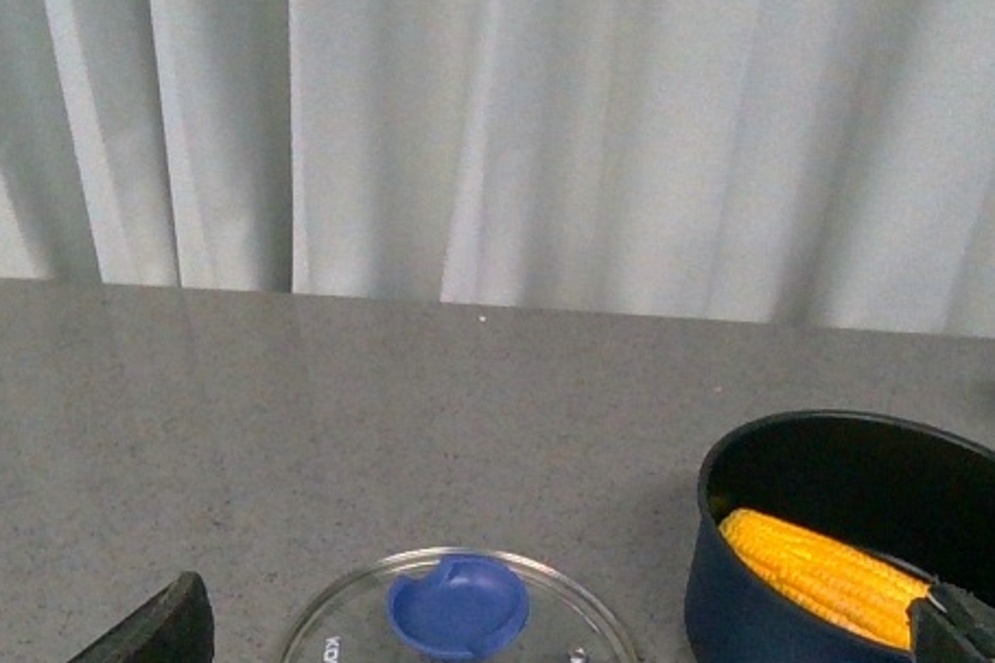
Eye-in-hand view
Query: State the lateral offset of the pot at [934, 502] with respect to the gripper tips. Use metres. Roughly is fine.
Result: To line the gripper up with the pot at [934, 502], it needs to move 0.23m right.
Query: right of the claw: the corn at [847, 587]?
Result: yep
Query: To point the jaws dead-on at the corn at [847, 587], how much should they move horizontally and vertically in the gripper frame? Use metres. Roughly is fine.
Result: The sideways and vertical offset from the gripper's axis to the corn at [847, 587] is 0.15m right and 0.17m down.
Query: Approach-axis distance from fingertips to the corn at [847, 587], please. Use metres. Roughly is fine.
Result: Along where the gripper points, the separation between its tips and the corn at [847, 587] is 0.21m.
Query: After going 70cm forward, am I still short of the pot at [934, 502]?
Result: nope
